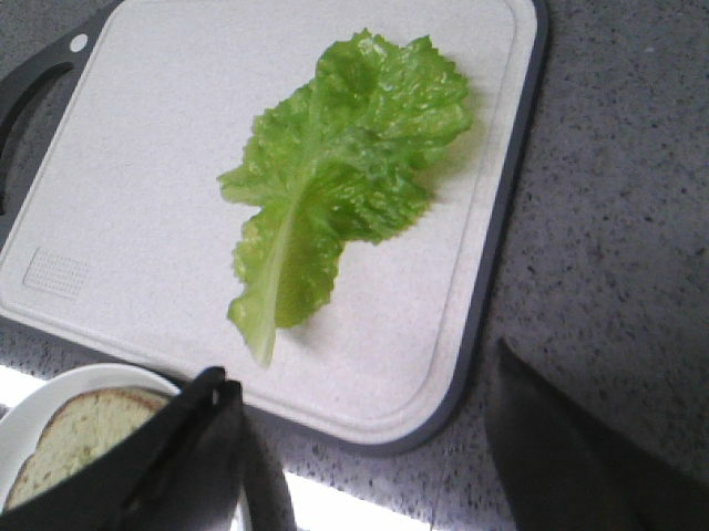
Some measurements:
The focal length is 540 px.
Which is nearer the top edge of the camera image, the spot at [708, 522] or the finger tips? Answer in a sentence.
The finger tips are nearer the top of the camera image than the spot at [708, 522].
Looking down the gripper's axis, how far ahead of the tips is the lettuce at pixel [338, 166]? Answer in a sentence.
Depth-wise, along the approach, the lettuce at pixel [338, 166] lies in front of the fingers by 15.4cm.
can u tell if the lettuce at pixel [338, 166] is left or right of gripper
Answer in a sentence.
Aligning the TCP with the lettuce at pixel [338, 166] requires a shift to the left.
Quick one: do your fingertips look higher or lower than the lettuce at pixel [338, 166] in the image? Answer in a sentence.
The fingertips are lower in the image.
